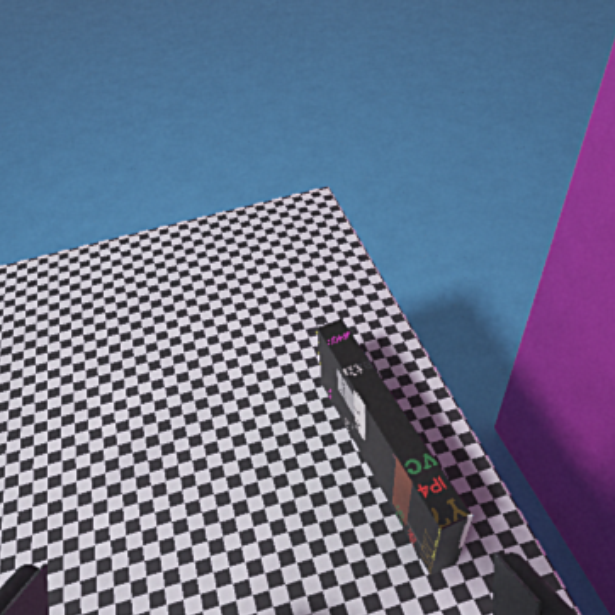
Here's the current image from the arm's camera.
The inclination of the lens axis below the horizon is 46 deg.
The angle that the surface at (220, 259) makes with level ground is 0 deg.
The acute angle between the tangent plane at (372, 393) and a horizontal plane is 1 deg.
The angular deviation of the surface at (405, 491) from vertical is 0 deg.
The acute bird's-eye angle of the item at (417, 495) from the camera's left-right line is 67 deg.
